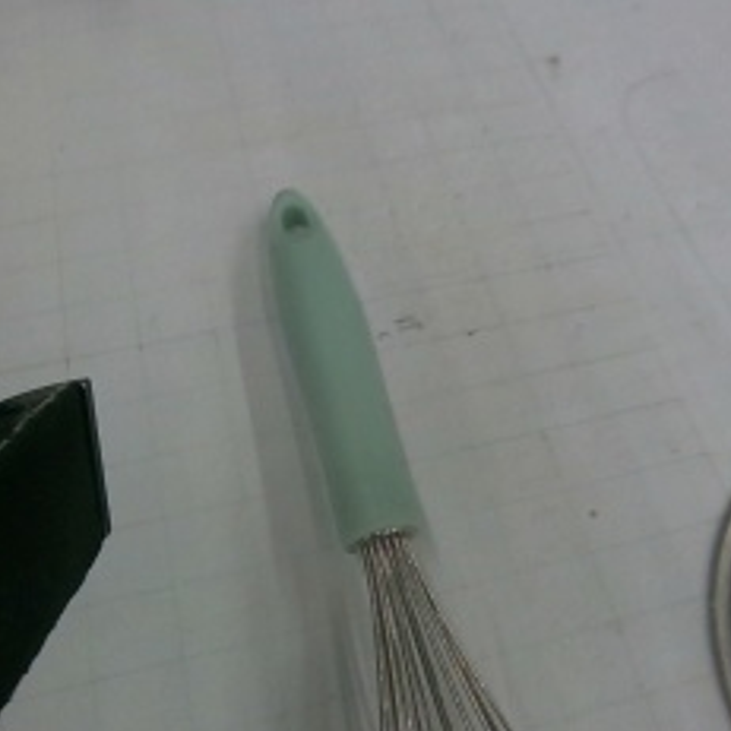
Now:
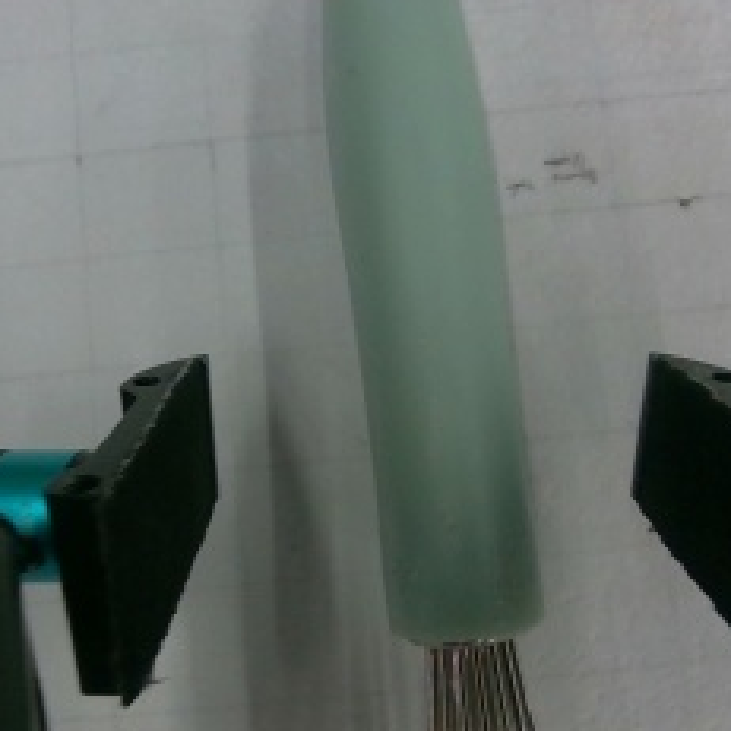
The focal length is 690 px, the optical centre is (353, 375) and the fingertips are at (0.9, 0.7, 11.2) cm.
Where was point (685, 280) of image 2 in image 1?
[477, 370]
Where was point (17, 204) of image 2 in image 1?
[105, 373]
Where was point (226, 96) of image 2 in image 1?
[220, 307]
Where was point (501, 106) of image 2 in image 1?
[368, 297]
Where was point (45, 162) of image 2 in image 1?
[121, 350]
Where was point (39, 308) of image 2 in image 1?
[122, 426]
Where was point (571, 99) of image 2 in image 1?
[403, 290]
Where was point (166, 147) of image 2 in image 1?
[189, 335]
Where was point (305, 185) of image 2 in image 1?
[268, 346]
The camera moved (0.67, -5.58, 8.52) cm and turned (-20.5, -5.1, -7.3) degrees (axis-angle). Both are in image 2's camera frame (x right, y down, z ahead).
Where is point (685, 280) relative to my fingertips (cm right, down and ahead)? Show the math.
Match in image 1: (477, 370)
Lens distortion: small
Without the rotation = (477, 370) rotated by (20.5, 5.1, 7.3) degrees = (569, 131)
Parallax in y = 131 − 280 = -149 px
Pixels from centre = 131 − 375 = -244 px
Depth = (focal length × move down − pixels from centre × move ahead) ÷ parallax = (690 × (-5.58) − (-244) × 8.52) ÷ (-149) = (-3850.2 − (-2078.88)) ÷ (-149) = -1771.32 ÷ (-149) = 11.9 cm
Right of the camera = (x − centre x) × depth ÷ focal length = (685 − 353) × 11.9 ÷ 690 = 5.7 cm
Down from the camera = (y − centre y) × depth ÷ focal length = (280 − 375) × 11.9 ÷ 690 = -1.6 cm
Offset = (right, down, depth) − fingertips = (5.7, -1.6, 11.9) − (0.9, 0.7, 11.2) = (4.8, -2.3, 0.7) cm
Would closing now pinch that exact spot? no
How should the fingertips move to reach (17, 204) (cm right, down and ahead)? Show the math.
Match in image 1: (105, 373)
Lens distortion: small
Without the rotation = (105, 373) rotated by (20.5, 5.1, 7.3) degrees = (176, 89)
Parallax in x = 176 − 17 = 159 px
Pixels from centre = 176 − 353 = -177 px
Depth = (focal length × move right − pixels from centre × move ahead) ÷ parallax = (690 × 0.67 − (-177) × 8.52) ÷ 159 = (462.3 − (-1508.04)) ÷ 159 = 1970.34 ÷ 159 = 12.4 cm
Right of the camera = (x − centre x) × depth ÷ focal length = (17 − 353) × 12.4 ÷ 690 = -6.0 cm
Down from the camera = (y − centre y) × depth ÷ focal length = (204 − 375) × 12.4 ÷ 690 = -3.1 cm
Offset = (right, down, depth) − fingertips = (-6.0, -3.1, 12.4) − (0.9, 0.7, 11.2) = (-6.9, -3.8, 1.2) cm
Would closing now pinch that exact spot? no
